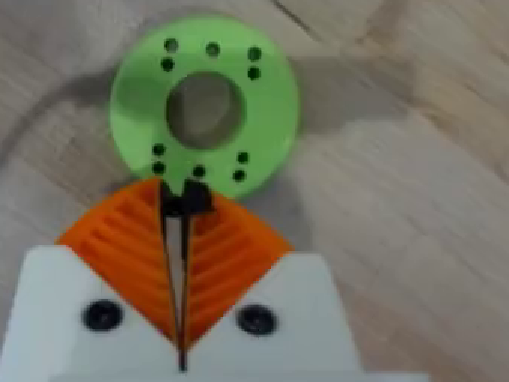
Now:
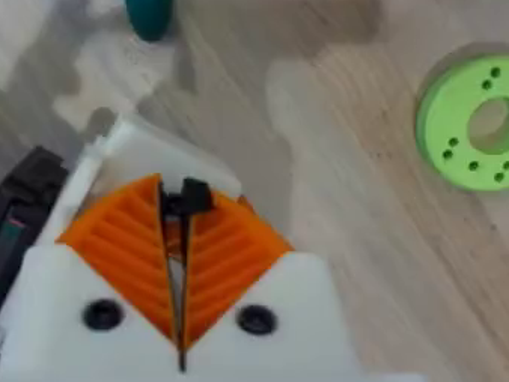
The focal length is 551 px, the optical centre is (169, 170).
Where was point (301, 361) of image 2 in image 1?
on the gripper
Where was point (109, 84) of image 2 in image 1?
out of view
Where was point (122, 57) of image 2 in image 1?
out of view
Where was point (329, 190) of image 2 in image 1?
hidden
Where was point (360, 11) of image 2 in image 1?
out of view
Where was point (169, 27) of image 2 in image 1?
out of view
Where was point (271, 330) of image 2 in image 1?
on the gripper
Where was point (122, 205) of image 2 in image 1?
on the gripper
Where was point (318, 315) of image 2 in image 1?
on the gripper
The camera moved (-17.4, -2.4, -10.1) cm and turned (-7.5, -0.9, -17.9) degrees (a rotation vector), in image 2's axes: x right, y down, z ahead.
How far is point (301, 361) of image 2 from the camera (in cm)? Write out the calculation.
Match in image 1: it moves with the camera, so can't triangulate
Estimated depth: about 12.1 cm
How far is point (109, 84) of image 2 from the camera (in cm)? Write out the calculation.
Match in image 1: out of view, so can't triangulate
Estimated depth: about 36.9 cm
